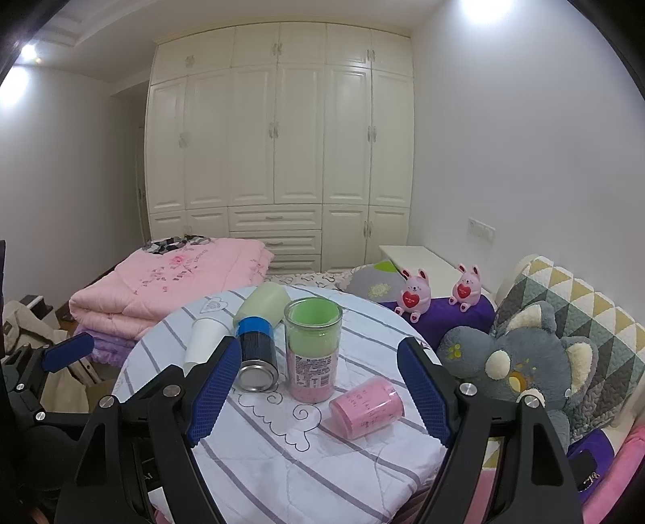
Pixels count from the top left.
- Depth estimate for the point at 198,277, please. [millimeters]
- 1028 millimeters or so.
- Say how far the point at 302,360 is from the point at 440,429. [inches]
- I get 8.7 inches.
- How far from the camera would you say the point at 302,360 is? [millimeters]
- Around 274 millimeters.
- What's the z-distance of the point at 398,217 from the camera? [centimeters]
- Its depth is about 208.0 centimeters.
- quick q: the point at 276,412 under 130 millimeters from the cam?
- nope
